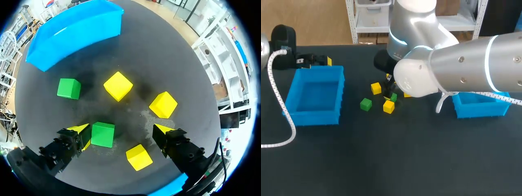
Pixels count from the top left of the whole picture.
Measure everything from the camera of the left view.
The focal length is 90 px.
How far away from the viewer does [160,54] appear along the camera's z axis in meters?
0.162

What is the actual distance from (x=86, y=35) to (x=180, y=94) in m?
0.223

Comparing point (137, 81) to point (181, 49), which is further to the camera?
point (181, 49)

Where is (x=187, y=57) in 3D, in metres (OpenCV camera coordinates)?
(0.165, -0.100, 0.169)

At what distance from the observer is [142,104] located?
0.456ft

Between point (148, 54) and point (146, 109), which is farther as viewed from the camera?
point (148, 54)

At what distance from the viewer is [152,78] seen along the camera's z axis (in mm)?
150

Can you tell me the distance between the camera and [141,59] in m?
0.156

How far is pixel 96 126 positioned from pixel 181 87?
0.548 feet

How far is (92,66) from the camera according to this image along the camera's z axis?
0.489ft

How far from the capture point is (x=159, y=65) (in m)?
0.156

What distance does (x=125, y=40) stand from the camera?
0.164 m

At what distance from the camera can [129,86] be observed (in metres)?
0.117

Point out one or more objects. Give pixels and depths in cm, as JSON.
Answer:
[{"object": "yellow cube", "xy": [138, 157], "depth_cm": 9.4}]

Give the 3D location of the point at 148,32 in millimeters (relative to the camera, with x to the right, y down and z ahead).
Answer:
(61, -167, 176)

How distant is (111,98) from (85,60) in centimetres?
9.7

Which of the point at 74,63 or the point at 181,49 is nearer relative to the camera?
the point at 74,63

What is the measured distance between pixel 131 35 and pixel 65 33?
0.477 ft
